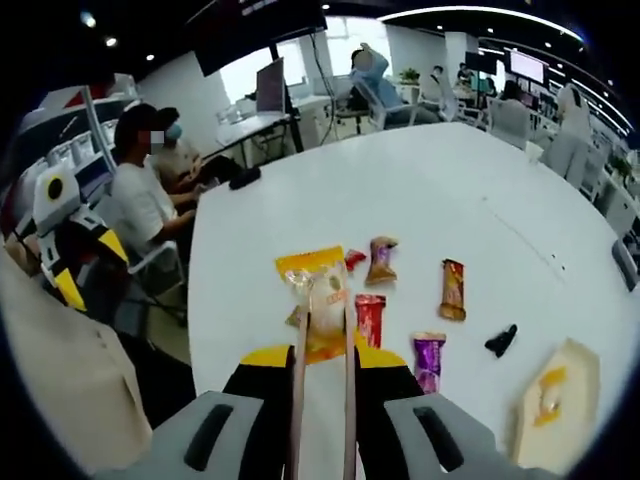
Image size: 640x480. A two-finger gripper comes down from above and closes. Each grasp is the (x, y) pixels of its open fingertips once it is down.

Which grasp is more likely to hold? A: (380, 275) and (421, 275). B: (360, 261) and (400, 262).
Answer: B

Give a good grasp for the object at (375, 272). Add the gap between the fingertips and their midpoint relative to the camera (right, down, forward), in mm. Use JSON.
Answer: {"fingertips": [[363, 259], [396, 262]], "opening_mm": 46, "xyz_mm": [78, 18, 283]}

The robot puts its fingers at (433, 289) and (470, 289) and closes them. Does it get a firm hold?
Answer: Yes

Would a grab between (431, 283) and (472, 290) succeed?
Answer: Yes

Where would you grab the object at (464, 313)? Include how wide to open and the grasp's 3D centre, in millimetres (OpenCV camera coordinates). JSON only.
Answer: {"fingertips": [[434, 286], [469, 291]], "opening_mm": 51, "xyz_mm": [166, 54, 233]}

